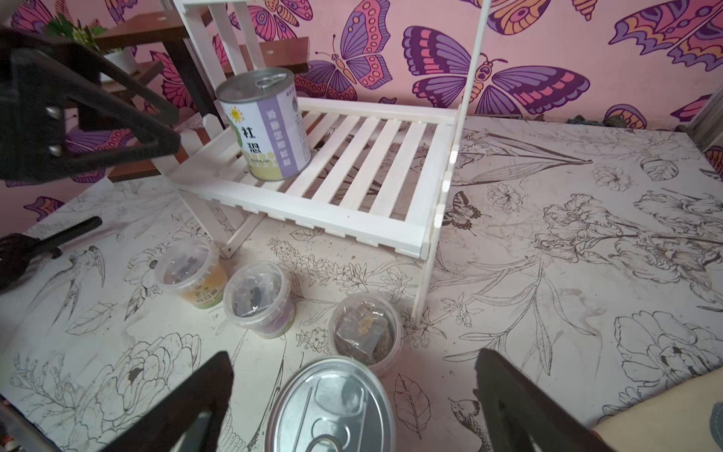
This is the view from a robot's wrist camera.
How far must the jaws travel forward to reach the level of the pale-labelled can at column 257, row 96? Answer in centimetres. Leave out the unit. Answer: 17.9
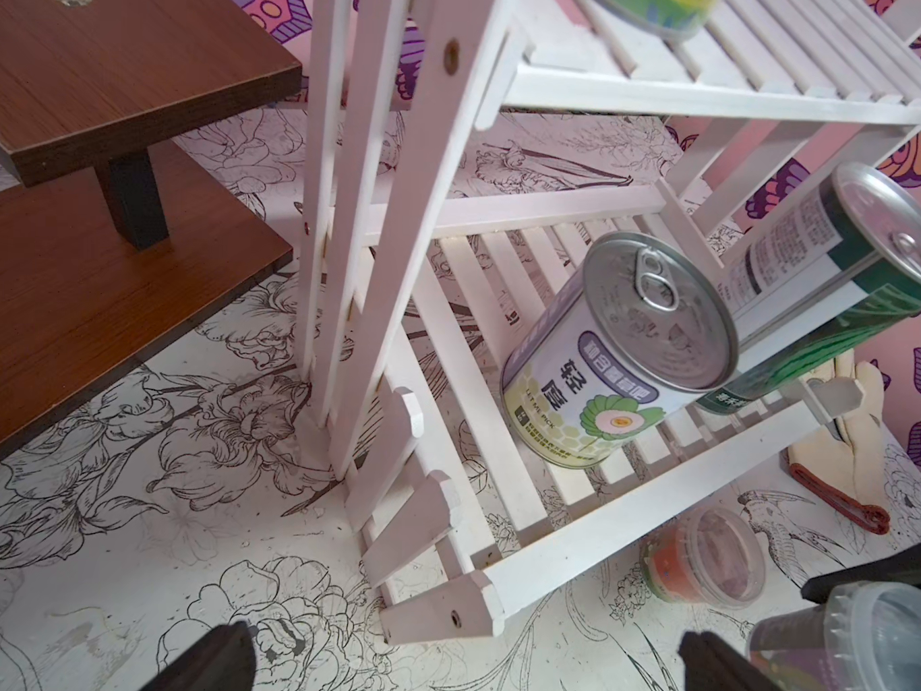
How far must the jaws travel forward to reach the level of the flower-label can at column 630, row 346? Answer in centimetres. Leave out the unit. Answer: 9.6
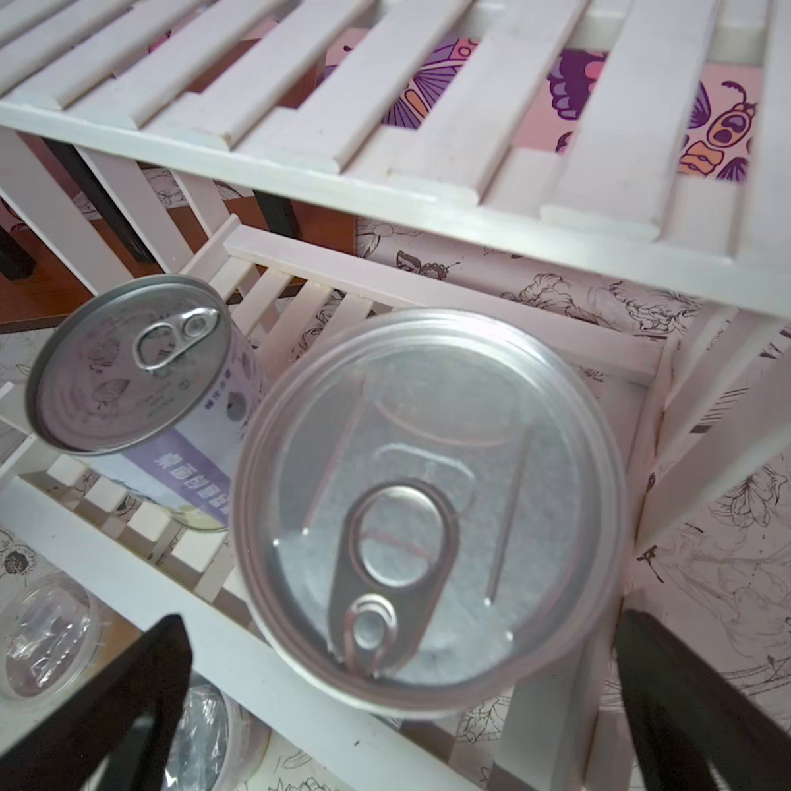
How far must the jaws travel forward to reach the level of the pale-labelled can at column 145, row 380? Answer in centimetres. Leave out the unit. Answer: 8.0
